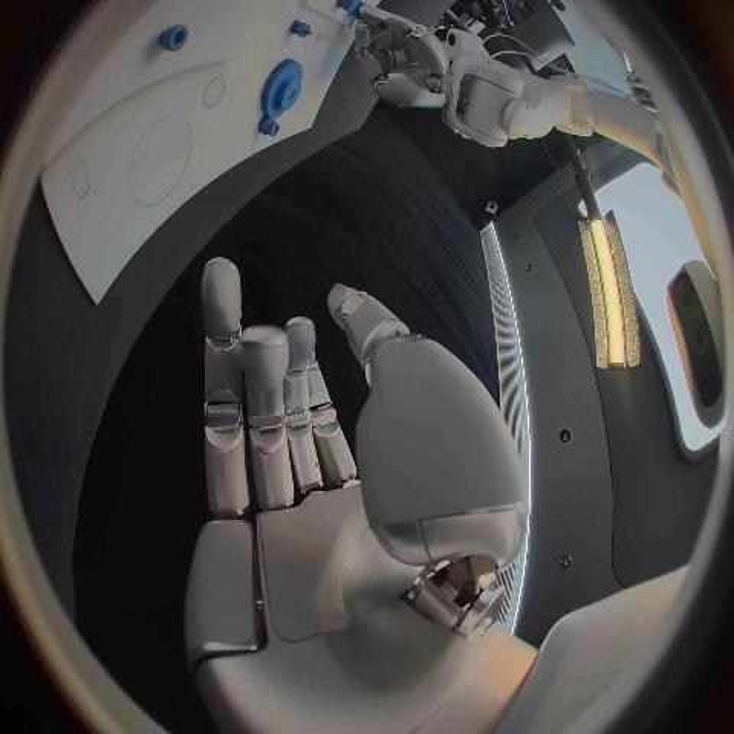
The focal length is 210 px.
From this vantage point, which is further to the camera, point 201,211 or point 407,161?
point 407,161

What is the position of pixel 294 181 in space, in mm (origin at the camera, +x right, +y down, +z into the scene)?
(-307, -682, 771)

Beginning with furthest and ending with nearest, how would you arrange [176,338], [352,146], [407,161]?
[407,161] > [352,146] > [176,338]

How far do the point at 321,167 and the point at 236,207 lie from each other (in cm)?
91.7

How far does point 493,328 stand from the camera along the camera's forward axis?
1.868m

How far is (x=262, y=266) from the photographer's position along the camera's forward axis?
24.39 inches

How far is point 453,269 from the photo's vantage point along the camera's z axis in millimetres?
1532

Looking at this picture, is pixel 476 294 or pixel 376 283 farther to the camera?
pixel 476 294

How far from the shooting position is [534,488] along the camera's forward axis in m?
1.035

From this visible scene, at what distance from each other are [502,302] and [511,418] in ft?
3.513

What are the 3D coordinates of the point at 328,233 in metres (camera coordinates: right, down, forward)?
(-0.146, -0.468, 0.825)

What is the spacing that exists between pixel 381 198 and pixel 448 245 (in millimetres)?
800

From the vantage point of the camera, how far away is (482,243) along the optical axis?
242.1 cm

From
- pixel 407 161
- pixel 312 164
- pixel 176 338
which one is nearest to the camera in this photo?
pixel 176 338

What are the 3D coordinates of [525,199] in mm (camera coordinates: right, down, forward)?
(2160, -1765, 1853)

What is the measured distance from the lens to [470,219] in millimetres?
2387

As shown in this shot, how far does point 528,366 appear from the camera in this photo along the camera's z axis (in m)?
1.418

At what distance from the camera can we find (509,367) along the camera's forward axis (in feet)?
5.193

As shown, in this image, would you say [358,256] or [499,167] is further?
[499,167]

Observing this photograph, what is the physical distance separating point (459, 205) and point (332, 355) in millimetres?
2621

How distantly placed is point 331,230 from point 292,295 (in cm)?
34.9

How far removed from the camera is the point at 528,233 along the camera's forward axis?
1723mm

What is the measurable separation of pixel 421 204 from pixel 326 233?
1.095 metres
